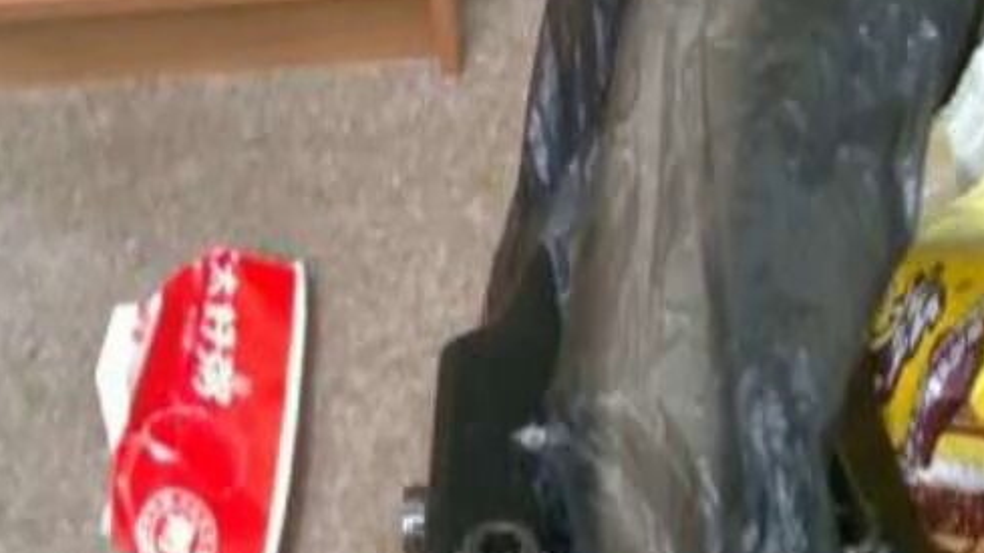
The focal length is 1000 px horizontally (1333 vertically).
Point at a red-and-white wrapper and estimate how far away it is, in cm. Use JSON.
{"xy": [202, 366], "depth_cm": 54.5}
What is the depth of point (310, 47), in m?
0.68
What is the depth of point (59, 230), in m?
0.65
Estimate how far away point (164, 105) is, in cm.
69.0
